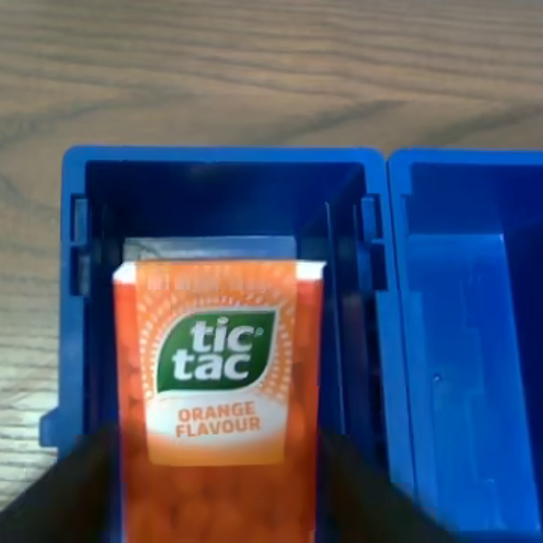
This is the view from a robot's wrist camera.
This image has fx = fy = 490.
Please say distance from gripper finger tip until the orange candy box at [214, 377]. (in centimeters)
2.1 centimeters.
